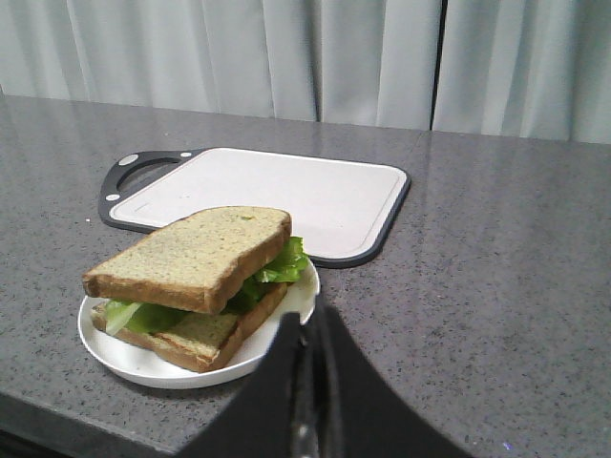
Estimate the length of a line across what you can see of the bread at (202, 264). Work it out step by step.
Real size ≈ 13.2 cm
Edges: (125, 299), (290, 225)
Size in pixels = √((290 - 125)² + (299 - 225)²) = 181 px
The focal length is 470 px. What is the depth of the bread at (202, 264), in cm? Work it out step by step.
Distance from the camera = focal length × real size / size in pixels = 470 × 13.2 / 181 = 34.3 cm
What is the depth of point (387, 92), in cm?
77.3
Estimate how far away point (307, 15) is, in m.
0.769
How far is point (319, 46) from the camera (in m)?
0.790
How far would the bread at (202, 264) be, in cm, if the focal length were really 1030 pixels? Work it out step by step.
Distance from the camera = focal length × real size / size in pixels = 1030 × 13.2 / 181 = 75.1 cm
